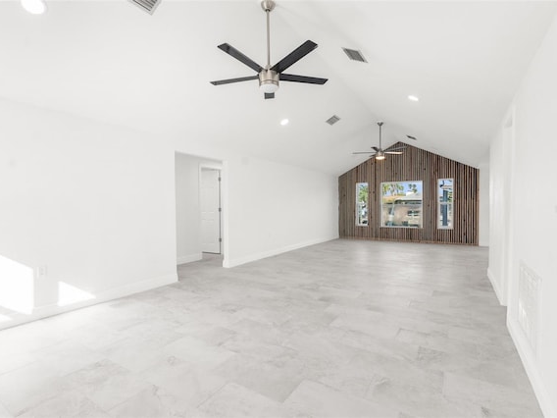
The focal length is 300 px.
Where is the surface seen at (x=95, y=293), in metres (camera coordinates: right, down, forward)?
(-2.45, 1.13, 4.03)

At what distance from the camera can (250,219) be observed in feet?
23.3

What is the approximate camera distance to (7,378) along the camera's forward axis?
2.31m

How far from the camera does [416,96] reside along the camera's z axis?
175 inches

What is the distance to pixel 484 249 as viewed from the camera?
856cm

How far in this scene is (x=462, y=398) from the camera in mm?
2041

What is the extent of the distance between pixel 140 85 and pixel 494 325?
4.84 meters

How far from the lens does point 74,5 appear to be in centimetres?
244

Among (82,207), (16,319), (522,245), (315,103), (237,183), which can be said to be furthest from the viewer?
(237,183)

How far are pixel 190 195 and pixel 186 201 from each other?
18 centimetres

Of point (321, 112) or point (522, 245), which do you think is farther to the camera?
point (321, 112)

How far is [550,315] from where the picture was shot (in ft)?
6.19

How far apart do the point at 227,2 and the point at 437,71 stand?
7.42 feet

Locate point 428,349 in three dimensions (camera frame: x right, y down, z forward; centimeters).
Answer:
(134, 126, 273)

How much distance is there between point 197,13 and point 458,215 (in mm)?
9633

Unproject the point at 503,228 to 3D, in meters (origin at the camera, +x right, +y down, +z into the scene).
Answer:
(2.88, 0.24, 3.90)

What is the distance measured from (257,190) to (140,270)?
11.2ft

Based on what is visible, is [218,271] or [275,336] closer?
[275,336]

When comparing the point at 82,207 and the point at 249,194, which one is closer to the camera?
the point at 82,207

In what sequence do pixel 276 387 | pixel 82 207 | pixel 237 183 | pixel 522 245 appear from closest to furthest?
pixel 276 387
pixel 522 245
pixel 82 207
pixel 237 183

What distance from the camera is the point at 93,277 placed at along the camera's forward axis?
402 centimetres

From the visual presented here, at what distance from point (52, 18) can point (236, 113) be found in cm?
279

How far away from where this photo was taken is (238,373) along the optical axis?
2.37 metres
